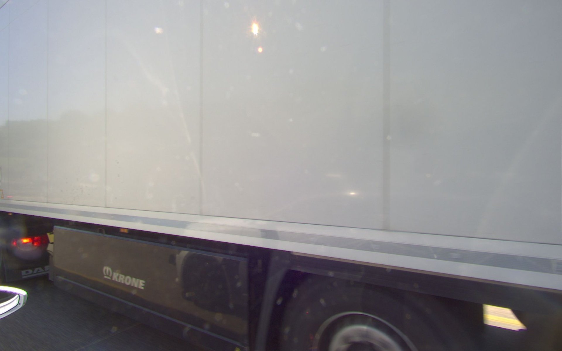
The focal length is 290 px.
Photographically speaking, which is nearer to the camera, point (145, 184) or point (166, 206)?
point (166, 206)

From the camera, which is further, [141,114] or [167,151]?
[141,114]

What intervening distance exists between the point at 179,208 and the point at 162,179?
0.28 m

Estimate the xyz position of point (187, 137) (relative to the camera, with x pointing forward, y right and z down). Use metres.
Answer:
(2.00, -0.65, -0.29)

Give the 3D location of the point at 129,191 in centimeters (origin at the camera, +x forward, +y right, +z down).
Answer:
(234, -124, 9)

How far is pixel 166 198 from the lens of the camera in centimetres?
212

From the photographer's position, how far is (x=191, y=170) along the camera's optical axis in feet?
6.56

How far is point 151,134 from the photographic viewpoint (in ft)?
7.28

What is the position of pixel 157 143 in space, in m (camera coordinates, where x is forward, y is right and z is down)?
(2.18, -0.94, -0.27)

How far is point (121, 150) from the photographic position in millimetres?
2403

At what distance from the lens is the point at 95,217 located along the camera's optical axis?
8.42 ft

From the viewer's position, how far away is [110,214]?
95.3 inches

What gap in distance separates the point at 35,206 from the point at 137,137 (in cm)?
212

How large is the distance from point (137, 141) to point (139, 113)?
0.21 m

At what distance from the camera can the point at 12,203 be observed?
3682mm

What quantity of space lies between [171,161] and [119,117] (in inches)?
29.7

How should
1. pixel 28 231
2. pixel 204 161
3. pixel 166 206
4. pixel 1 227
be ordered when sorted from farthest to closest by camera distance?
pixel 1 227
pixel 28 231
pixel 166 206
pixel 204 161

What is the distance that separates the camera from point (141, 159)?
2.27 m

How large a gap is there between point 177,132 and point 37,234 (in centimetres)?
320

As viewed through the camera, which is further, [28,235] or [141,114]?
[28,235]

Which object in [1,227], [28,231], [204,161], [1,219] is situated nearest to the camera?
[204,161]

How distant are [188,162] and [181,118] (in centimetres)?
32

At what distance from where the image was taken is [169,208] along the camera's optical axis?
6.81 ft
